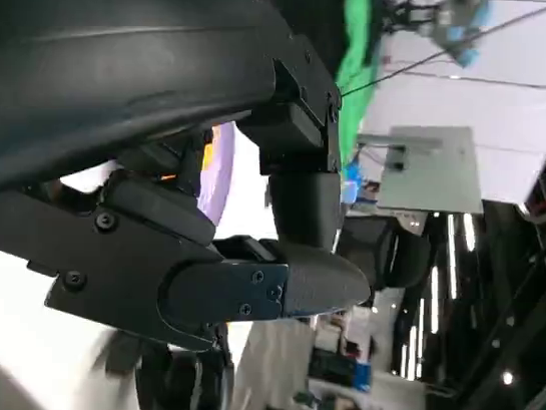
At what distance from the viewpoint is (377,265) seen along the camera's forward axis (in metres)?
2.155

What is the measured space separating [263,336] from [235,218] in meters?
3.151

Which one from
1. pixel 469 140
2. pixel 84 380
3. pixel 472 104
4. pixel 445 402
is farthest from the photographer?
pixel 445 402

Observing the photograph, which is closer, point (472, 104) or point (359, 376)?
point (472, 104)

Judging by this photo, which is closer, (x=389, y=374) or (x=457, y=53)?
(x=457, y=53)

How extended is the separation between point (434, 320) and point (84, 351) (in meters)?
6.140

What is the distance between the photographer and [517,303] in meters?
4.236

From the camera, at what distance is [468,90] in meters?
2.132

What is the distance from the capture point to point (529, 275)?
4.098 m

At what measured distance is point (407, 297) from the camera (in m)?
5.850

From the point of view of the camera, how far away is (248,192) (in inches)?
25.88

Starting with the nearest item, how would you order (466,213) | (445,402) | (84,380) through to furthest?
(84,380) < (466,213) < (445,402)

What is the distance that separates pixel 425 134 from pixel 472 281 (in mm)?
4594

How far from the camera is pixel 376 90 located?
2.297 meters

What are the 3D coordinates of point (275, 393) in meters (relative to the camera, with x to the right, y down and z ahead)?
(0.023, 2.085, 4.337)

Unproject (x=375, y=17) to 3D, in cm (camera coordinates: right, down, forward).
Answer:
(29.7, -54.8, 113.4)

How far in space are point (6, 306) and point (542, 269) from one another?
4866 mm

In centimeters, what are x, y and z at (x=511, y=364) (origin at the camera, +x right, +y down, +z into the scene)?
(242.9, 163.2, 392.9)

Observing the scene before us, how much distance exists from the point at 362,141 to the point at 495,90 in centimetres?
100.7

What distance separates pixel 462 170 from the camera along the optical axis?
148.2cm

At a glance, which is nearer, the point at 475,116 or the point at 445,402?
the point at 475,116

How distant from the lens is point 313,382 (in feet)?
18.039

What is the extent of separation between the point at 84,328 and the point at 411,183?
138.9cm
